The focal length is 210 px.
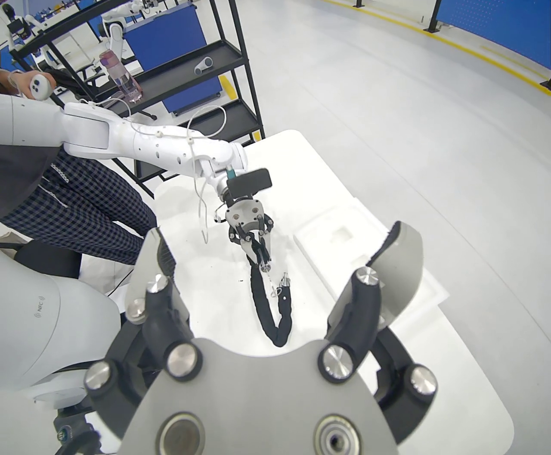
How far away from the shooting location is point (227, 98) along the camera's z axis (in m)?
2.217

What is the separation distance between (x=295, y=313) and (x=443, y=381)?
0.321 m

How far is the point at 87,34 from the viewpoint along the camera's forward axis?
383.7 centimetres

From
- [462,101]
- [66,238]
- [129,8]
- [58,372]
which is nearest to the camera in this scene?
[58,372]

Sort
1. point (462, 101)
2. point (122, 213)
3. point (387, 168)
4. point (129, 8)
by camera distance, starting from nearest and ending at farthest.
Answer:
point (122, 213) → point (387, 168) → point (462, 101) → point (129, 8)

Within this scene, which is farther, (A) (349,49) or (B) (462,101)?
(A) (349,49)

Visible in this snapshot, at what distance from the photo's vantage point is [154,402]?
0.162ft

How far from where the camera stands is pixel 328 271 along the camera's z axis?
48.2cm

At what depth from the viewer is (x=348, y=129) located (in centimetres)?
160.9

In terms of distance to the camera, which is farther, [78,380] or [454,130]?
[454,130]

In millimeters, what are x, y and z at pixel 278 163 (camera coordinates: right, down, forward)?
(36, -197, 726)

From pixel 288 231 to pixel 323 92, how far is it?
73.98 inches

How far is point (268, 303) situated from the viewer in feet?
1.619

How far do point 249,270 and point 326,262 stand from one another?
0.663ft

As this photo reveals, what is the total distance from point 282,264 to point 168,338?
49.4 cm

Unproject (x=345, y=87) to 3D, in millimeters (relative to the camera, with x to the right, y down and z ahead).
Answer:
(738, -1264, 1898)

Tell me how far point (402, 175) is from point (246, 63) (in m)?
1.146

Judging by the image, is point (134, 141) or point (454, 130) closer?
point (134, 141)

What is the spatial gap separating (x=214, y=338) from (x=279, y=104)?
2.023 metres

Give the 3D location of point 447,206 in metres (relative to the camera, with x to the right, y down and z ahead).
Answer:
(1.065, -0.083, 1.159)

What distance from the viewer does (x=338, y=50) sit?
90.56 inches

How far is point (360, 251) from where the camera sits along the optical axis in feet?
1.631

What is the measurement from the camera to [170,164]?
0.434m
